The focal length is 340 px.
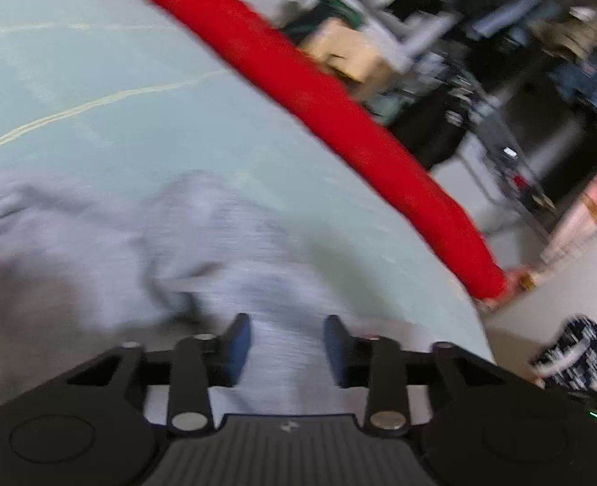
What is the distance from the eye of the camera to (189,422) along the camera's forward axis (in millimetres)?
60

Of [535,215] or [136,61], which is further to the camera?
[535,215]

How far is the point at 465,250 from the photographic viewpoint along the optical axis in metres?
1.007

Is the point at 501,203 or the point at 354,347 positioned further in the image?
the point at 501,203

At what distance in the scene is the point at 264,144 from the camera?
499 mm

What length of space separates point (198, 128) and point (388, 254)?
1.327 ft

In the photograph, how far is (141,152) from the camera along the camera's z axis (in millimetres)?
272

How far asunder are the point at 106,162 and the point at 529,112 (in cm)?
308.3

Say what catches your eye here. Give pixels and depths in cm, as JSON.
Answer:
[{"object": "pale green bed sheet", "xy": [66, 72], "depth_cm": 24.4}, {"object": "red bolster", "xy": [338, 118], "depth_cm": 78.0}]

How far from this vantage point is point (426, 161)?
5.382ft

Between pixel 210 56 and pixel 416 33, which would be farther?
pixel 416 33

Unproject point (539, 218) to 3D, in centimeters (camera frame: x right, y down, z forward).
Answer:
(192.1, -19.4, 216.2)

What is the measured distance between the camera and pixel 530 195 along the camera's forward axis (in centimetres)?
229.0

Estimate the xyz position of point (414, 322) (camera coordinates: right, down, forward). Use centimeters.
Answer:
(18.7, 12.8, 51.1)

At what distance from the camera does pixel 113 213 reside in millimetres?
198

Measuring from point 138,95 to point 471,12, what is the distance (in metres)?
2.023

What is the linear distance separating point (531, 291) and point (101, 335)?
2.343m

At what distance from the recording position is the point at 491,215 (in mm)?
2677
